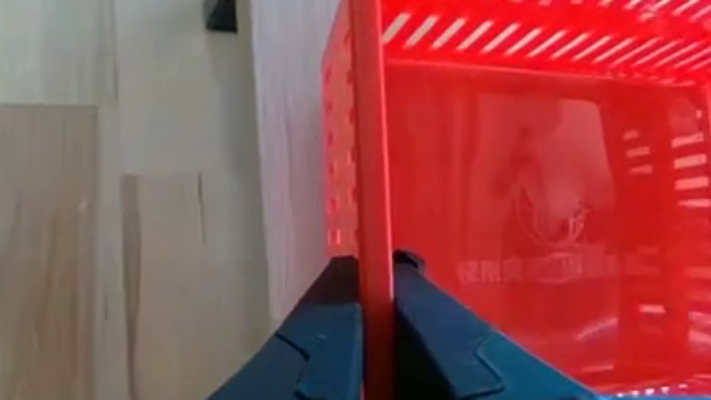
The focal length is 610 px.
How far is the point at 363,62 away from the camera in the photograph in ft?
0.324

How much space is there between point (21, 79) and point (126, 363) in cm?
9.0

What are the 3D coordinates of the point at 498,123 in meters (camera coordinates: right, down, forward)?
(0.043, -0.023, 0.188)

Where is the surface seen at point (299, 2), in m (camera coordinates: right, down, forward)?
(-0.016, -0.054, 0.165)

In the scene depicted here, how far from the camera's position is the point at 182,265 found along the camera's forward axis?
190mm

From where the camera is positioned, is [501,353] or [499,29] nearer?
[501,353]

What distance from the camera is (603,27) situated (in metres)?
0.170

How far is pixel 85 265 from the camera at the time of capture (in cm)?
17.6

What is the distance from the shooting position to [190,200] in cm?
19.3

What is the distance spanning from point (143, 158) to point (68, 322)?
5.3 cm

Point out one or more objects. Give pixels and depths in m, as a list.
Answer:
- red basket (582, 194): 0.196 m

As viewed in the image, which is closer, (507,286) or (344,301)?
(344,301)

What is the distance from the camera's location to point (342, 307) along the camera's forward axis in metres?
0.084

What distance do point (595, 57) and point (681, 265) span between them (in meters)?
0.074

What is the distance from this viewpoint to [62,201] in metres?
0.175

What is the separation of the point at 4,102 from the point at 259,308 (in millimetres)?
100

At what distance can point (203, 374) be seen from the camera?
0.189 meters

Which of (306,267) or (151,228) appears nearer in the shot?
(306,267)
